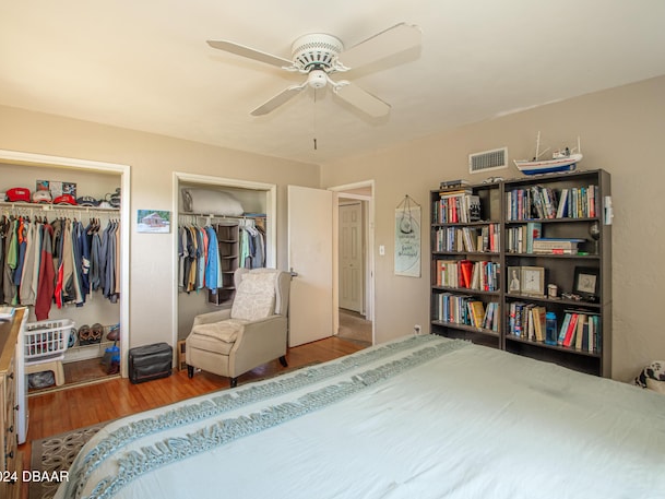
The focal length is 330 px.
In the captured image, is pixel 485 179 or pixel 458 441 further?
pixel 485 179

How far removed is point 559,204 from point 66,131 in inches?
159

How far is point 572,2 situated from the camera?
1.56 metres

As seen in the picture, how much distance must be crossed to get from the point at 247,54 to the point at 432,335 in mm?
2006

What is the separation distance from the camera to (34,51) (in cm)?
191

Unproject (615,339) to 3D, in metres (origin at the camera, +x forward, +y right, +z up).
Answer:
(2.41, 2.00, -0.63)

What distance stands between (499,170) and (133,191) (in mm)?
3402

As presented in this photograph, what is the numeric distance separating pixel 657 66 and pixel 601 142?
50 cm

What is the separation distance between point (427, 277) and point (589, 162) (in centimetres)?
164

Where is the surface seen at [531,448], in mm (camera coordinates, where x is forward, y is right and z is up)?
(1057, 620, -620)

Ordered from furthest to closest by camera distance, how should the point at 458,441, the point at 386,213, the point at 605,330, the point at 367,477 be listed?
1. the point at 386,213
2. the point at 605,330
3. the point at 458,441
4. the point at 367,477

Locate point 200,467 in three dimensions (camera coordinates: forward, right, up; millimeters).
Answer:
(918, -367, -605)

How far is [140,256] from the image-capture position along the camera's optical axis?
322cm

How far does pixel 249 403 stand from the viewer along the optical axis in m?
1.29

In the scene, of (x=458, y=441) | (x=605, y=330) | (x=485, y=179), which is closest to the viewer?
(x=458, y=441)

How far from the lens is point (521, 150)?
2844mm

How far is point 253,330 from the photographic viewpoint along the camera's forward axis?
2.97 m

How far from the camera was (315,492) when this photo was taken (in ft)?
2.77

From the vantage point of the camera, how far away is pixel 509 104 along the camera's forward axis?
2.70 m

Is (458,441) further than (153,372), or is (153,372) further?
(153,372)

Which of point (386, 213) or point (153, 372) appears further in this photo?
point (386, 213)

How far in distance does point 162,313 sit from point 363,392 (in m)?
2.67

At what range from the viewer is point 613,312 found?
2.42 metres
